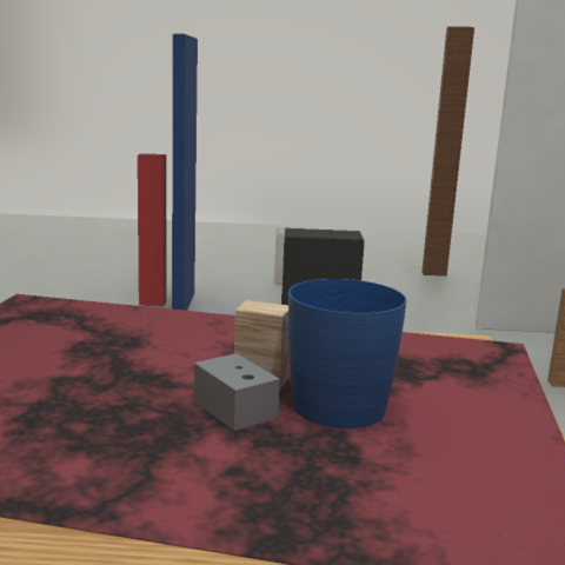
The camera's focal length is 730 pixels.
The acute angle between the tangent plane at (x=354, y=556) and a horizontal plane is 0 degrees.
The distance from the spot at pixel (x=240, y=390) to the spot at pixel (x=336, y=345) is 8.0 cm.
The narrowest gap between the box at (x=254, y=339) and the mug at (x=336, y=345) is 1.0 cm.
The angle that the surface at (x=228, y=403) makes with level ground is 90 degrees.
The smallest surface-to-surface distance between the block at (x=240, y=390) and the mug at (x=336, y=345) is 1.4 cm.
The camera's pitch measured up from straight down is 74 degrees.
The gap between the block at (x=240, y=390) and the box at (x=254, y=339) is 0.9 cm.
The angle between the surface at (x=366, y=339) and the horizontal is 87 degrees.
